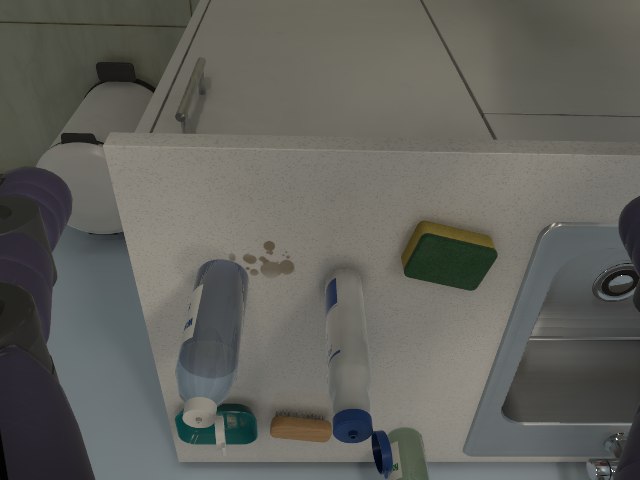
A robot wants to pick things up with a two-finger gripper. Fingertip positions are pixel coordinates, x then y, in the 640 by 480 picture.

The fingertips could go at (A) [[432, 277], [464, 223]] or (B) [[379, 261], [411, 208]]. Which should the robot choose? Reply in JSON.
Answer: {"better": "A", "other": "misses"}

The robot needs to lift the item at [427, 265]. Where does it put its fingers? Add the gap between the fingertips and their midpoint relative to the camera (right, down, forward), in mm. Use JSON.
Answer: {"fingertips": [[399, 265], [445, 220]], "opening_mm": 82, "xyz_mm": [119, 4, 660]}

